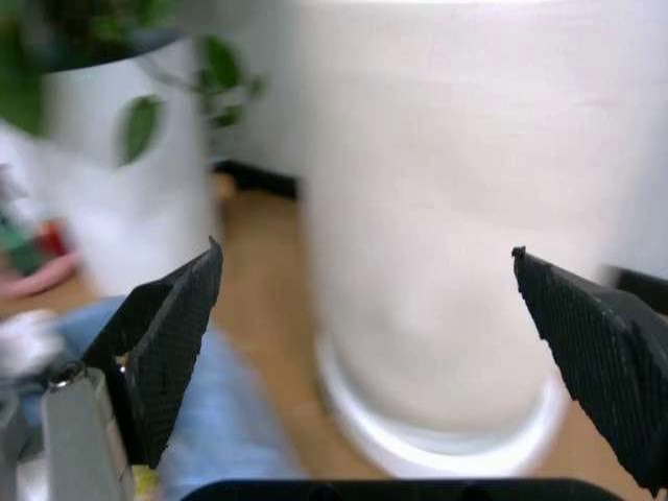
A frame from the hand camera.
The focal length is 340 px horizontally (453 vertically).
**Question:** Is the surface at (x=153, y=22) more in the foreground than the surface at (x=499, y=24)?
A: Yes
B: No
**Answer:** B

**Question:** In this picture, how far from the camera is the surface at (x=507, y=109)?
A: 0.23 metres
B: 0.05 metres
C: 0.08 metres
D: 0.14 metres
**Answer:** A

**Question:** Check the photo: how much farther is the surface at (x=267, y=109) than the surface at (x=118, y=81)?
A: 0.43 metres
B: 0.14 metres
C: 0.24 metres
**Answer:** A

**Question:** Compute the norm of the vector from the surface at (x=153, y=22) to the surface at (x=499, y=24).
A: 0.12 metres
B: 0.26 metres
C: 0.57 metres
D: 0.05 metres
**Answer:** C

